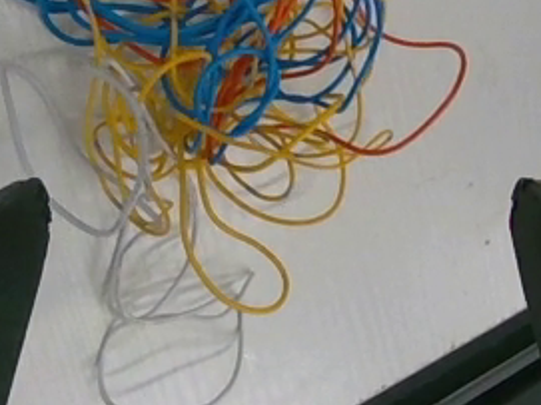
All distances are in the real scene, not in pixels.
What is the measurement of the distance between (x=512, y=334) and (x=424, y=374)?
5.1 centimetres

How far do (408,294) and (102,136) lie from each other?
14.6 centimetres

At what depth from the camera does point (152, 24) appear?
21.9 centimetres

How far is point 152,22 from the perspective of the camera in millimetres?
219

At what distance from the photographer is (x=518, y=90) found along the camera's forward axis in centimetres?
32.3

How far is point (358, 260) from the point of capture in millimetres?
306

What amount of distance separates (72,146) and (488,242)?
184 millimetres

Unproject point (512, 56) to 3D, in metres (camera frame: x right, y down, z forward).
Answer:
(0.100, -0.060, 0.317)

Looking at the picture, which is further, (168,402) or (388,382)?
(388,382)

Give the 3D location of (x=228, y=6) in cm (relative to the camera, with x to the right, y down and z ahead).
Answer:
(-1.2, -5.5, 21.7)

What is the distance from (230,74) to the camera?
0.220m

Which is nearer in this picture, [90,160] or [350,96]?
[90,160]

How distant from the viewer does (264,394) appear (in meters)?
0.302

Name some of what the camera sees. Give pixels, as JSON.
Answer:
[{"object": "cables", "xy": [192, 44]}]

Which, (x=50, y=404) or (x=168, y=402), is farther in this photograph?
(x=168, y=402)

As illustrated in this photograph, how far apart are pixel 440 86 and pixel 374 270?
76mm

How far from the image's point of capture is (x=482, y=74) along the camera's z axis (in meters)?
0.312

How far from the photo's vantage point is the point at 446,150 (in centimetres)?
31.3
